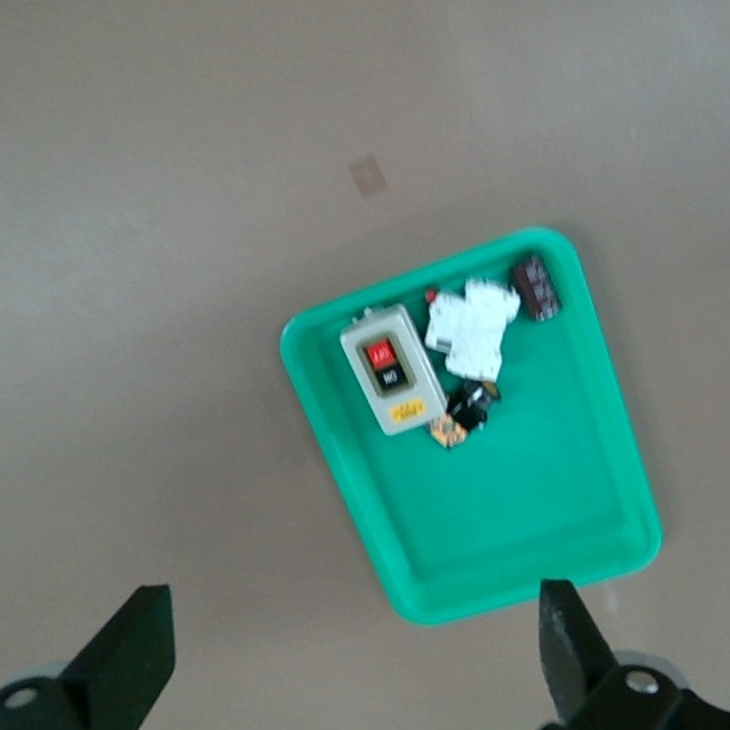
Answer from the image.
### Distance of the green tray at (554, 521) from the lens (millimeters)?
590

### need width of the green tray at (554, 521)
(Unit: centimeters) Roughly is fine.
26

